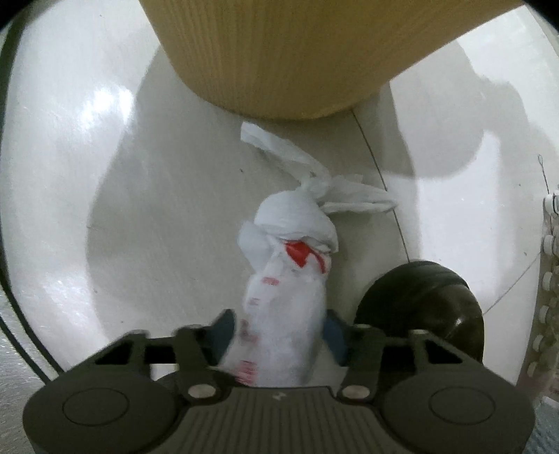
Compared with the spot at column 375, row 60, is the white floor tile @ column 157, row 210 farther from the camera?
yes
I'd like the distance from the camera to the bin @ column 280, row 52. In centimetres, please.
about 9.1 centimetres
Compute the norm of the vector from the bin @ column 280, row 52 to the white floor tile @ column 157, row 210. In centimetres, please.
about 12.3 centimetres
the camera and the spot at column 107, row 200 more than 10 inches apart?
no
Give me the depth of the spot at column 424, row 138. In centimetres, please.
about 18.8 centimetres
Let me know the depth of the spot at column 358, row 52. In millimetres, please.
about 87 millimetres
